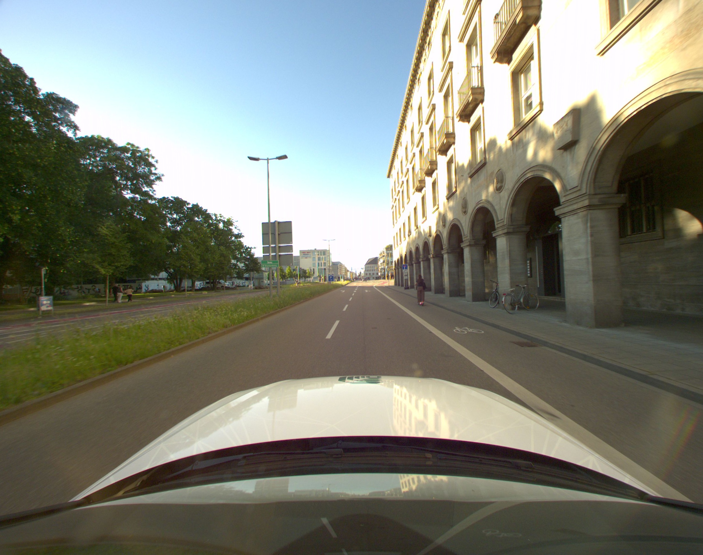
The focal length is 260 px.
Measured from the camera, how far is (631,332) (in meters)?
5.91

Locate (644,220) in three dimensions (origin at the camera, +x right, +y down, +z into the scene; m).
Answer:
(9.21, -1.74, 8.41)

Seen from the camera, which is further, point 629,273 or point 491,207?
point 491,207

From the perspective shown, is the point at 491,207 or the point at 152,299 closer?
the point at 491,207

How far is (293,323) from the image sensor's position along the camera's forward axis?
8943mm

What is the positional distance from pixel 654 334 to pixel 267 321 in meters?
10.4

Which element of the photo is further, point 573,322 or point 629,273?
point 629,273

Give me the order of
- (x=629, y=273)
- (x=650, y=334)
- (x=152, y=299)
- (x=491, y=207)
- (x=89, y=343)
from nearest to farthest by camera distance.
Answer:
(x=89, y=343) → (x=650, y=334) → (x=629, y=273) → (x=491, y=207) → (x=152, y=299)

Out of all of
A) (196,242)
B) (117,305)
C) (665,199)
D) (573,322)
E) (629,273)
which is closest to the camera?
(573,322)

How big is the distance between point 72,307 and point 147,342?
989 inches

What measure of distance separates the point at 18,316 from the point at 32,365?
2042cm

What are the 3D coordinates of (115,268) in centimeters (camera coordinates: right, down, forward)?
(-2082, -59, 2273)

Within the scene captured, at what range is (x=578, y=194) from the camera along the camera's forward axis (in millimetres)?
6897

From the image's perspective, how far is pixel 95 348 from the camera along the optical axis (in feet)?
14.9

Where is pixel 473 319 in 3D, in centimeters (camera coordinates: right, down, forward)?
(421, 155, 950)

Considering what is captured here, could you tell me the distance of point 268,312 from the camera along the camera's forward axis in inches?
442

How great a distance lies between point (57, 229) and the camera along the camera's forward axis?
23.9 metres

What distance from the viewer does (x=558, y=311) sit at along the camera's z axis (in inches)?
360

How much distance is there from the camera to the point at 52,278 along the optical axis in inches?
879

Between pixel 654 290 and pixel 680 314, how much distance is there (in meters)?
1.20

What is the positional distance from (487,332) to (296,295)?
12.3 m

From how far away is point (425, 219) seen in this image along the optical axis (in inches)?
904

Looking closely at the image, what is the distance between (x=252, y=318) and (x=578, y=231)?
10.4 m
